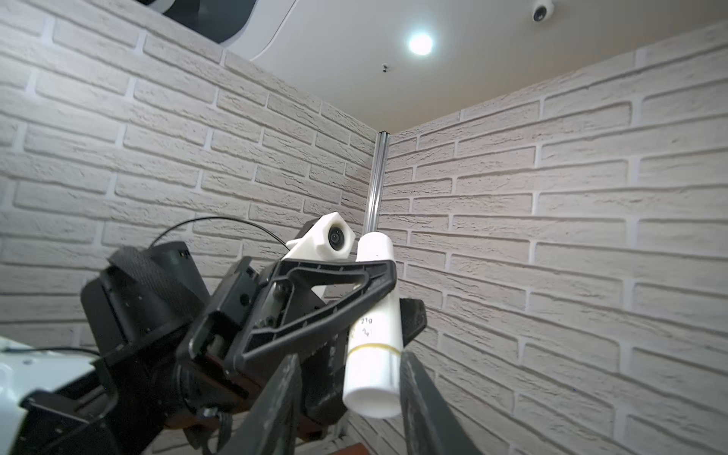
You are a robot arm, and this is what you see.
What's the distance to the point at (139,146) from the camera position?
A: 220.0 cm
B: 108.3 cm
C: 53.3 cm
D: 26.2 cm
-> C
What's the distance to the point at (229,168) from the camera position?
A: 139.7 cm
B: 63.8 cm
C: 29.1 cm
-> B
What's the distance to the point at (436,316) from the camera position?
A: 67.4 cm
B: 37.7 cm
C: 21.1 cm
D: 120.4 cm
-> A
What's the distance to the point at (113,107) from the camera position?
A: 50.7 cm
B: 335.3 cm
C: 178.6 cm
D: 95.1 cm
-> A
